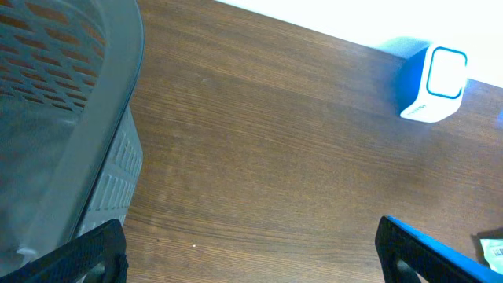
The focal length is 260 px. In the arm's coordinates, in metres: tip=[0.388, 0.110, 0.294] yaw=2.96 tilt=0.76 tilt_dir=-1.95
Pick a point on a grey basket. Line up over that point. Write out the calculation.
Grey basket: pixel (72, 39)
Where the gripper would land: (213, 220)
Gap right in the image ≈ -0.131 m
Gap up in the image ≈ 0.142 m
Image right, in the arm's axes = (cos(yaw), sin(yaw)) = (cos(2.96), sin(2.96)) = (-0.984, 0.181)
Image up, in the arm's axes = (-sin(yaw), cos(yaw)) = (-0.181, -0.984)
Move = gap right × image right + gap up × image up = -0.131 × (-0.984, 0.181) + 0.142 × (-0.181, -0.984) = (0.103, -0.163) m
New position = tip + move = (0.388, 0.110) + (0.103, -0.163) = (0.491, -0.053) m
Distance to move = √(0.103² + (-0.163)²) = 0.193 m
Lined up to begin with (within 0.02 m)? 0.193 ≥ 0.02, so no
